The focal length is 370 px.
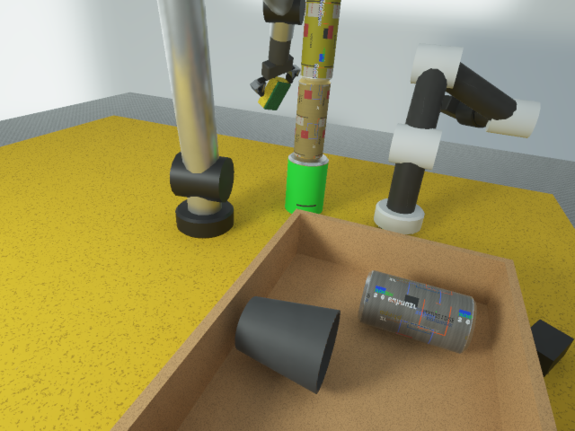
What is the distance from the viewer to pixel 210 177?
57.2cm

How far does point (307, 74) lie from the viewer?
1.936 ft

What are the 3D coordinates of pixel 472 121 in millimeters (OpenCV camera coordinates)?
(384, -195, 774)

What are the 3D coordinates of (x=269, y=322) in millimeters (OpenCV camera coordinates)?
(-18, 104, 361)

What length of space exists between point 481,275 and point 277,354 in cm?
30.8

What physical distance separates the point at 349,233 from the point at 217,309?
244 millimetres

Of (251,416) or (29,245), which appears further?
(29,245)

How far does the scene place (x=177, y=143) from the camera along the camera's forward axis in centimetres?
103.2

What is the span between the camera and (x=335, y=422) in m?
0.350

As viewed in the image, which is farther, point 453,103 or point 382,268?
point 453,103

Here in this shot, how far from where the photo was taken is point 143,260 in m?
0.554

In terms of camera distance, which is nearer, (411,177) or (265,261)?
(265,261)

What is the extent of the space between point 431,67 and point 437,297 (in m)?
0.406

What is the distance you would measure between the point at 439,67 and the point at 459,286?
362 mm

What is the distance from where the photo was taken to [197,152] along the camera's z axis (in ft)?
1.815

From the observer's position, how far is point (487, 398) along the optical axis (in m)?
0.383

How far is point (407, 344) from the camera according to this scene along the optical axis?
0.440 meters
